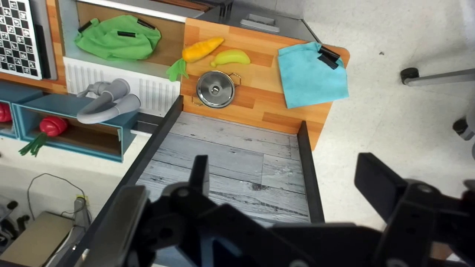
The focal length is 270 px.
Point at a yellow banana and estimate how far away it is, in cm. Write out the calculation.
Location: (233, 56)
Endpoints: (214, 59), (248, 56)
Span in the image = sqrt((248 - 214)**2 + (59 - 56)**2) = 34 px
Actual span ~ 8.4 cm
Distance from the camera = focal length * actual span / span in the image = 270 * 8.4 / 34 = 66.7 cm
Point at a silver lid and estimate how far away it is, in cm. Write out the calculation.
Location: (215, 85)
Endpoints: (198, 80), (233, 98)
Span in the image = sqrt((233 - 198)**2 + (98 - 80)**2) = 39 px
Actual span ~ 9.9 cm
Distance from the camera = focal length * actual span / span in the image = 270 * 9.9 / 39 = 68.5 cm
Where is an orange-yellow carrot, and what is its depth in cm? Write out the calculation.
Location: (195, 52)
Endpoints: (183, 58), (224, 39)
Span in the image = sqrt((224 - 183)**2 + (58 - 39)**2) = 45 px
Actual span ~ 10.9 cm
Distance from the camera = focal length * actual span / span in the image = 270 * 10.9 / 45 = 65.4 cm
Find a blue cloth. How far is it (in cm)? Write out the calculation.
Location: (314, 83)
Endpoints: (281, 78), (344, 68)
Span in the image = sqrt((344 - 281)**2 + (78 - 68)**2) = 64 px
Actual span ~ 14.4 cm
Distance from the camera = focal length * actual span / span in the image = 270 * 14.4 / 64 = 60.8 cm
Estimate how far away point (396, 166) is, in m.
1.39
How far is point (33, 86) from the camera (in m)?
0.78
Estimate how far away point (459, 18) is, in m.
1.04
